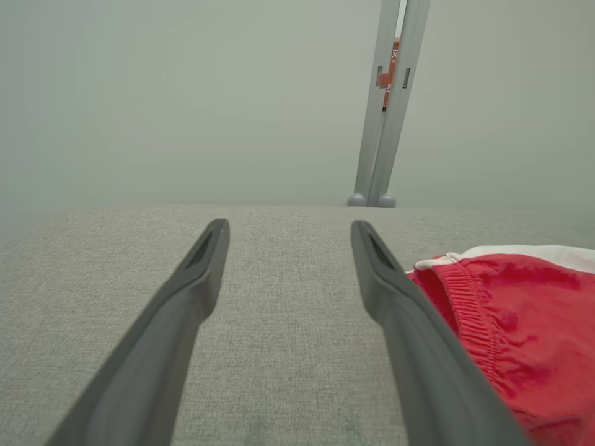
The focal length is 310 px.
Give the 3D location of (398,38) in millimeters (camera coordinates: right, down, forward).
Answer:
(177, -323, 523)

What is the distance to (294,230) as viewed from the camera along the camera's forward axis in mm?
317

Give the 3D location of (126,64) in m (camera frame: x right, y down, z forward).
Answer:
(-0.310, -0.288, 0.518)

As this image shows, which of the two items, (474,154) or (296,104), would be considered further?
(474,154)

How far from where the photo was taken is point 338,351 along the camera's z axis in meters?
0.197

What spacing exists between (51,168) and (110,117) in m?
0.196

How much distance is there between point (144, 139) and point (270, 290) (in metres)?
0.509

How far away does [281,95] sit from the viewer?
22.13 inches

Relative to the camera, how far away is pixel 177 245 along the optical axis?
0.283 metres

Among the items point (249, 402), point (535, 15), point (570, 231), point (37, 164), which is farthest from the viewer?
point (37, 164)

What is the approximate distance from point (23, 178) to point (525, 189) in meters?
1.120

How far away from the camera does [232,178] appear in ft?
2.125

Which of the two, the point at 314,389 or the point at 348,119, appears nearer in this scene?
the point at 314,389

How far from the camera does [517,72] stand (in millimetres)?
557

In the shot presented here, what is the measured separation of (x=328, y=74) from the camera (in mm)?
546

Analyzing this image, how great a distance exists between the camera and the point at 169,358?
0.201 feet

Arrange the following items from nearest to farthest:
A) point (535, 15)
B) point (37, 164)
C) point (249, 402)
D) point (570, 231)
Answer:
point (249, 402) < point (570, 231) < point (535, 15) < point (37, 164)

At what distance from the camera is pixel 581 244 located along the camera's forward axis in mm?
323

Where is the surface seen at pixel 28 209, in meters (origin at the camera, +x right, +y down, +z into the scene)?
(-0.634, -0.032, 0.666)

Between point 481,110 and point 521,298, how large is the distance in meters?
0.516

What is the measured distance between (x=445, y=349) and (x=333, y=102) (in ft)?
1.870

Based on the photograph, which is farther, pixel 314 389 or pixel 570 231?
pixel 570 231

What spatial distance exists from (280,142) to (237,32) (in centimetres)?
20.7
